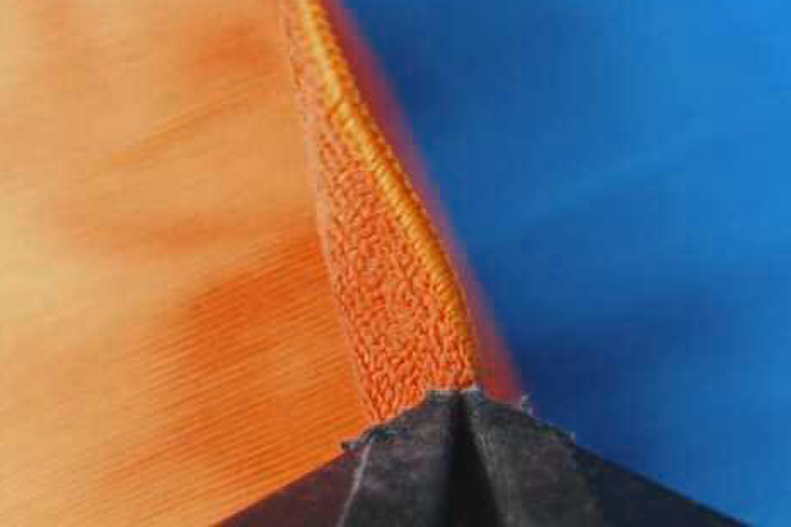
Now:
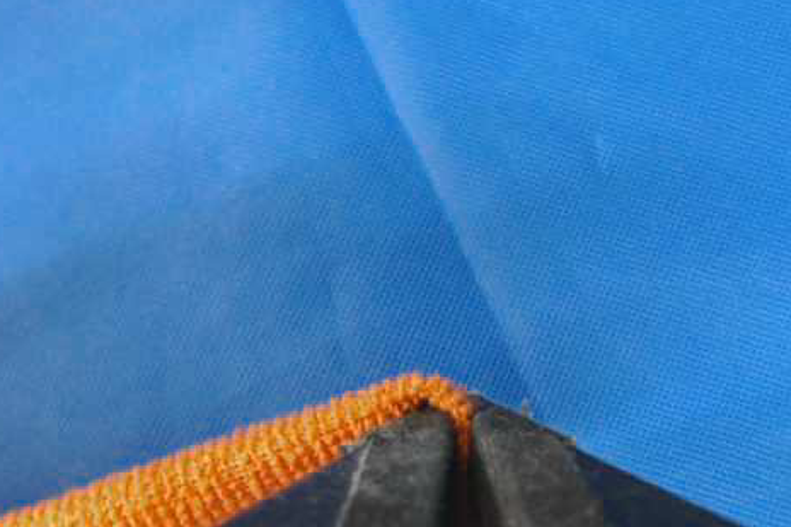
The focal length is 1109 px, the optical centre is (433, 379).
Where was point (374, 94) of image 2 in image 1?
out of view
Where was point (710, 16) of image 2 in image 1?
out of view
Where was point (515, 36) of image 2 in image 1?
out of view
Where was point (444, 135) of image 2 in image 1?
out of view
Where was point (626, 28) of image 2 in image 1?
out of view
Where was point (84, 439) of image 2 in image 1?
out of view
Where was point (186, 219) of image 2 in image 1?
out of view
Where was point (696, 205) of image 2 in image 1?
out of view
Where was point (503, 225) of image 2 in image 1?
out of view
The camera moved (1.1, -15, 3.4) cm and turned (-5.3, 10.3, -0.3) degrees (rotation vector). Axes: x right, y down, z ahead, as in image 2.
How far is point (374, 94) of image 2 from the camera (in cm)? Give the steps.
Same point in image 1: out of view, so can't triangulate
Depth ≈ 26.9 cm
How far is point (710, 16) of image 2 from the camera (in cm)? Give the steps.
Same point in image 1: out of view, so can't triangulate
Depth ≈ 27.3 cm
